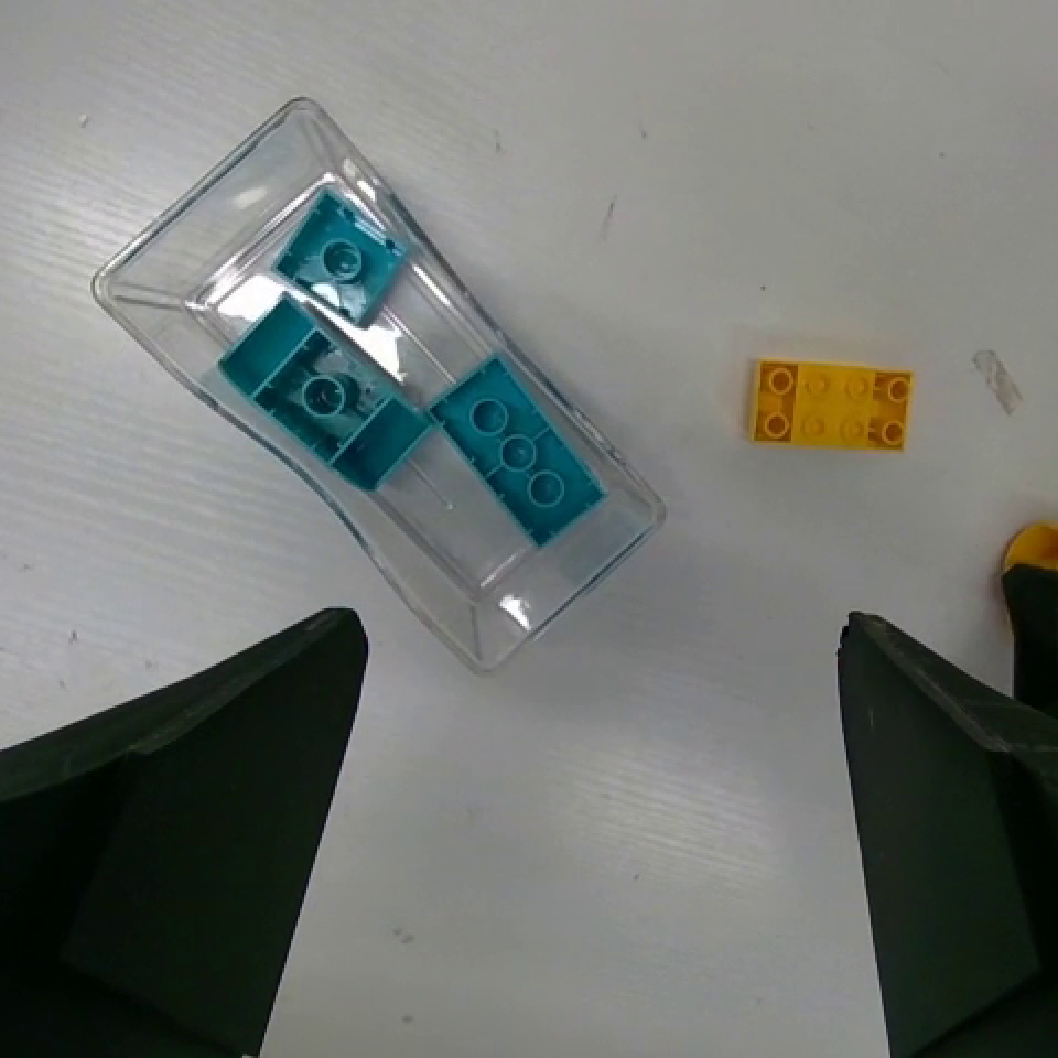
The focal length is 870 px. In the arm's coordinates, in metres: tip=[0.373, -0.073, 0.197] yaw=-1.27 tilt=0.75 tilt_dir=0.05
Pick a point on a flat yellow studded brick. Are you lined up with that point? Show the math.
Flat yellow studded brick: at (832, 404)
Spot straight below the gripper: (497, 508)
Gap right in the image ≈ 0.124 m
Gap up in the image ≈ 0.037 m
Image right, in the arm's axes = (cos(yaw), sin(yaw)) = (cos(-1.27), sin(-1.27)) = (0.296, -0.955)
Image up, in the arm's axes = (-sin(yaw), cos(yaw)) = (0.955, 0.296)
Move = gap right · image right + gap up · image up = 0.124 · (0.296, -0.955) + 0.037 · (0.955, 0.296) = (0.072, -0.107) m
Target = tip + move = (0.373, -0.073) + (0.072, -0.107) = (0.445, -0.180) m
Length of the move = √(0.072² + (-0.107)²) = 0.129 m
Lined up (within 0.02 m)? 0.129 ≥ 0.02, so no
